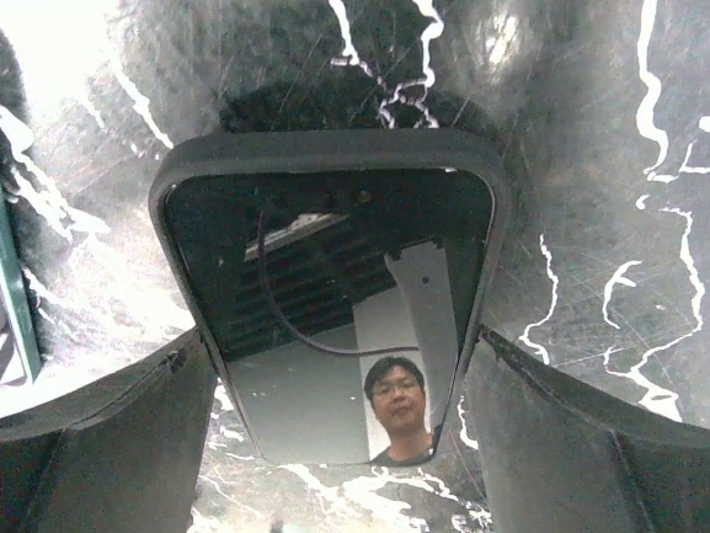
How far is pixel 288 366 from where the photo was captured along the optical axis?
13.5 cm

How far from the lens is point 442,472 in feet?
0.742

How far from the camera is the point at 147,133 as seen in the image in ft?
0.363

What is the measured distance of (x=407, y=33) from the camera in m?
0.091

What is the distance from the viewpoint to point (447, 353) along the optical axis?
130 mm

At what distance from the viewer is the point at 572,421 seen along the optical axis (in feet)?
0.252

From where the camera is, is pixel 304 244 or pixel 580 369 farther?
pixel 580 369

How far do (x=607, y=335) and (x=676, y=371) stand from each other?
0.032 metres

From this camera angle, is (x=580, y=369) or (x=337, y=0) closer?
(x=337, y=0)

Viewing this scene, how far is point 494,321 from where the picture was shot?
0.147 metres

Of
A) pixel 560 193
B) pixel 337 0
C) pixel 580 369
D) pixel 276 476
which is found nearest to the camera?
pixel 337 0

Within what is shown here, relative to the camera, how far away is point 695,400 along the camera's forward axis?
0.167 m

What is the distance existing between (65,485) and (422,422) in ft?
0.369

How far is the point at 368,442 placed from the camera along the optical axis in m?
0.167

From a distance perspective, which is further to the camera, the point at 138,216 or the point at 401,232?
the point at 138,216

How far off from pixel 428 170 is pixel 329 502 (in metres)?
0.237

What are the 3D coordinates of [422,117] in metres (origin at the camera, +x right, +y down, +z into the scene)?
(0.014, -0.032, 0.103)

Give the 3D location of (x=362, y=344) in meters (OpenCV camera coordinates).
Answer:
(0.002, 0.020, 0.128)

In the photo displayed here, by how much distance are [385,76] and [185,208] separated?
0.157 ft

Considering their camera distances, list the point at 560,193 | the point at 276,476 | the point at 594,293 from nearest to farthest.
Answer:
1. the point at 560,193
2. the point at 594,293
3. the point at 276,476

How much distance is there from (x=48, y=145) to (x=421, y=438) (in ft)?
0.460

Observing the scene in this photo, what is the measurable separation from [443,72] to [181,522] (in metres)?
0.114

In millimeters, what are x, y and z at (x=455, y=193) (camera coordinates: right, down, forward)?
(19, -14, 92)
